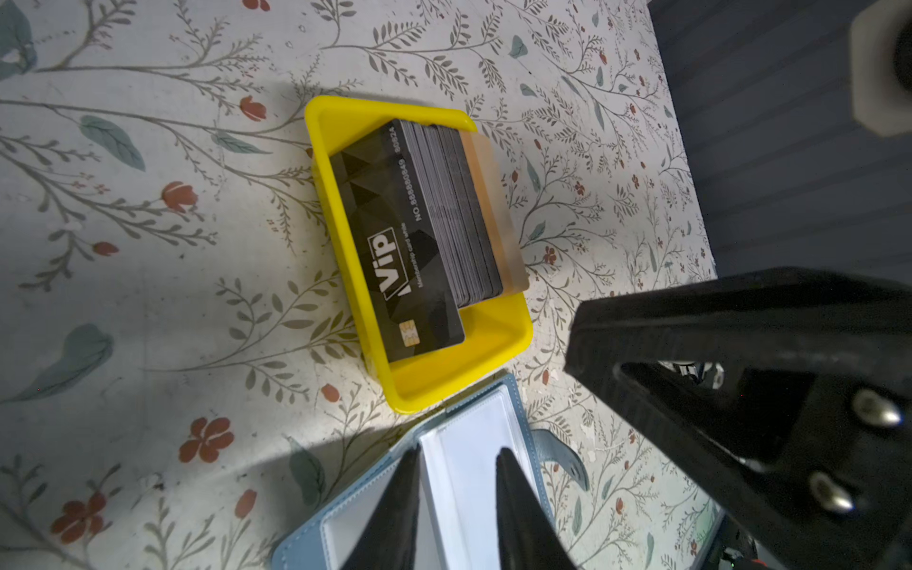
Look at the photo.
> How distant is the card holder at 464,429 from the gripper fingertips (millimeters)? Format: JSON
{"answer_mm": 95}
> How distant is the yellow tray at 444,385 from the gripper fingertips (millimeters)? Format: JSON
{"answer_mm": 52}
